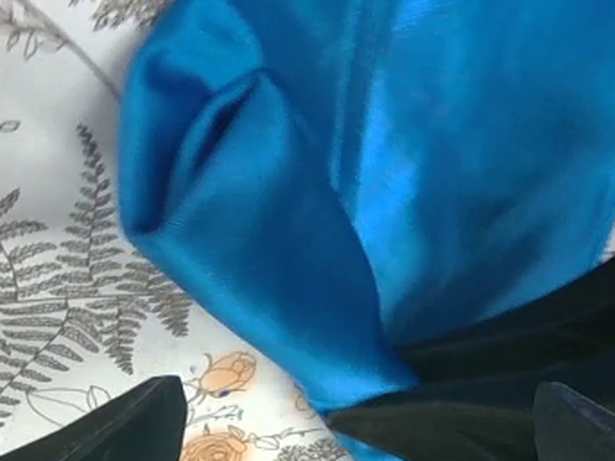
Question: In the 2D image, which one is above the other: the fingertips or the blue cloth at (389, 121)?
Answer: the blue cloth at (389, 121)

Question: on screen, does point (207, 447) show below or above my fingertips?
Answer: below

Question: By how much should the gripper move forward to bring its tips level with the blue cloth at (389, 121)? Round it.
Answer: 3 in

